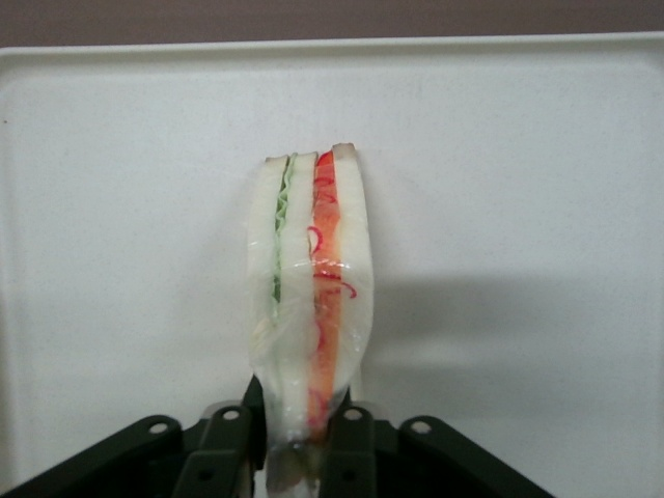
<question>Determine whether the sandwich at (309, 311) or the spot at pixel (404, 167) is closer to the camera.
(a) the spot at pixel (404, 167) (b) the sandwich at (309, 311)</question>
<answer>(b) the sandwich at (309, 311)</answer>
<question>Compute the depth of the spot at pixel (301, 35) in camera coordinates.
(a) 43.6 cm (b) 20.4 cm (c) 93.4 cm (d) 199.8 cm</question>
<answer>(b) 20.4 cm</answer>
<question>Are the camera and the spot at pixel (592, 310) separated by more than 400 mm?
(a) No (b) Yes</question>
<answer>(a) No</answer>
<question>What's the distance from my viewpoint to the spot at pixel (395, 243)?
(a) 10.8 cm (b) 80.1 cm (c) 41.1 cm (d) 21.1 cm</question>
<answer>(d) 21.1 cm</answer>
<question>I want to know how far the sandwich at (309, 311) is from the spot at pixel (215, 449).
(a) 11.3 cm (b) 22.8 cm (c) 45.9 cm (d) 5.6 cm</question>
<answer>(d) 5.6 cm</answer>
